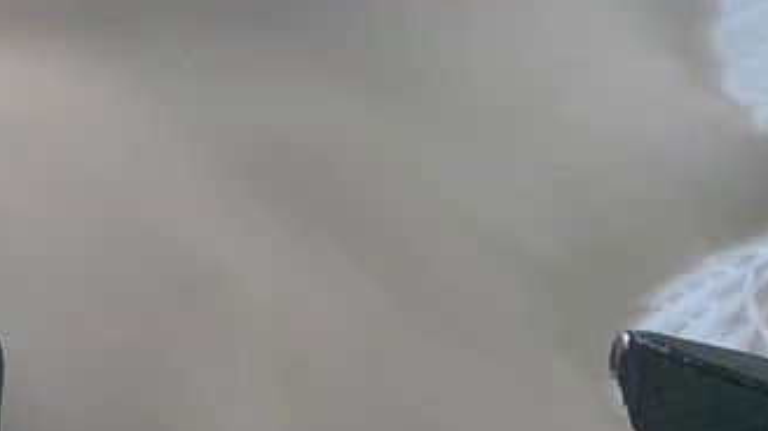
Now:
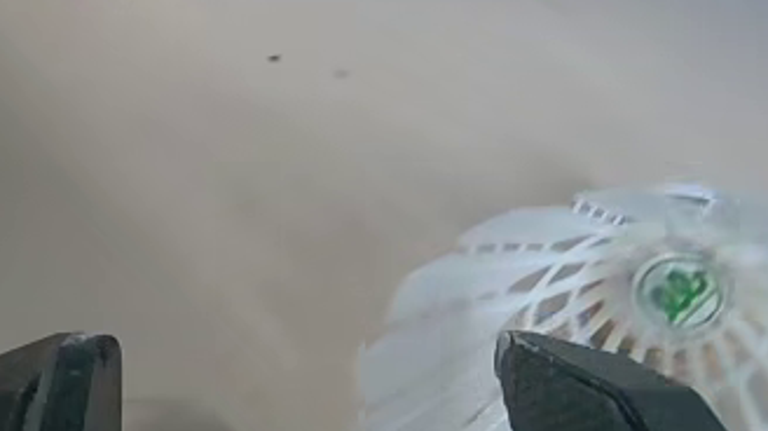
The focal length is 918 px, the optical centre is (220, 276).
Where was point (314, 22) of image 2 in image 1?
out of view
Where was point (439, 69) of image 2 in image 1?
out of view
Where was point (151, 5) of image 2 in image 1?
out of view
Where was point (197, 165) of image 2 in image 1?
out of view
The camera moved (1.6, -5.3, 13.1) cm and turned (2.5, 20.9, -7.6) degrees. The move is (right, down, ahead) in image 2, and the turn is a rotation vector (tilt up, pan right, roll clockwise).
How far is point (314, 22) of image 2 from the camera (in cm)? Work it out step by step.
Match in image 1: out of view, so can't triangulate
Depth by eye ≈ 18.2 cm
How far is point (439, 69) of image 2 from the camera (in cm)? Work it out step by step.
Match in image 1: out of view, so can't triangulate
Depth by eye ≈ 18.1 cm
